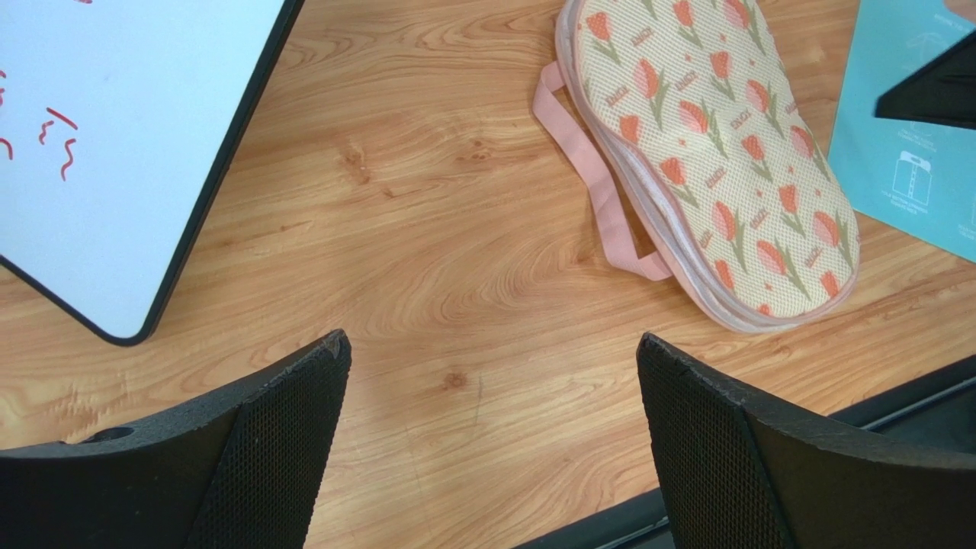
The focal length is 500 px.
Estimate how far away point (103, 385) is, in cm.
30.4
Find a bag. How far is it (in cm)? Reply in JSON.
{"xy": [669, 69], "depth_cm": 37.7}
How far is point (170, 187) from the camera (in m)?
0.246
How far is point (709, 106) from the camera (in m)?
0.379
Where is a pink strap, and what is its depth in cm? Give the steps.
Location: (553, 115)
Edges: (539, 82), (645, 276)
Size in pixels = √((645 - 539)² + (276 - 82)²) = 221 px
Physical size ≈ 16.9 cm
Distance = focal length · physical size / size in pixels = 500 · 16.9 / 221 = 38.2 cm
